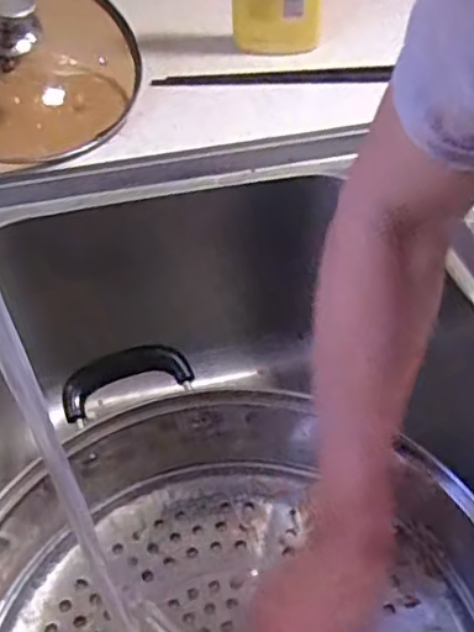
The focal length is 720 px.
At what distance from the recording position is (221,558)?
0.549 m

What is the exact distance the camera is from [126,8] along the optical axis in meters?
0.950

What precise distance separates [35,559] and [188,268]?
0.848 feet

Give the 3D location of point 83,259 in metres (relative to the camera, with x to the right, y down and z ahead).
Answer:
(-0.125, -0.046, 0.582)

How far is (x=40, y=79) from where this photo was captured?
2.183ft

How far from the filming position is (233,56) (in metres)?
0.682

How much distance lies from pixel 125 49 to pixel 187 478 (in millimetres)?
411

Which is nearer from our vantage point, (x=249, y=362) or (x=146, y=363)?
(x=146, y=363)

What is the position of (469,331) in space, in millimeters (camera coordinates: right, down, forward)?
(175, 11, 541)

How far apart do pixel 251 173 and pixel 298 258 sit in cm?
10.0

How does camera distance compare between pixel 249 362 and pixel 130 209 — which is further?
pixel 249 362

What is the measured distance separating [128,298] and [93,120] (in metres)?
0.162

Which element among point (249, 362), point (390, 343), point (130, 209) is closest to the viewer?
point (390, 343)

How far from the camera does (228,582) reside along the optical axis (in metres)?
0.535

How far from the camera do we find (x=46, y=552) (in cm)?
54.3

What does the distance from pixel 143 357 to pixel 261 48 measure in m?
0.333

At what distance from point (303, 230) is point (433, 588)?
293mm

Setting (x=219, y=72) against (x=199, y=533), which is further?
(x=219, y=72)

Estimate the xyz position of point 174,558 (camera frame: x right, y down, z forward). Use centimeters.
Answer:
(-4.7, 18.3, 55.1)

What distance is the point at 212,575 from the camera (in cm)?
53.9

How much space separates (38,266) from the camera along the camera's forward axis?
0.573 metres

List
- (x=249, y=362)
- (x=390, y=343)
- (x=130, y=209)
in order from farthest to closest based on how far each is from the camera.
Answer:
(x=249, y=362) > (x=130, y=209) > (x=390, y=343)

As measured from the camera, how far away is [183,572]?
1.780ft
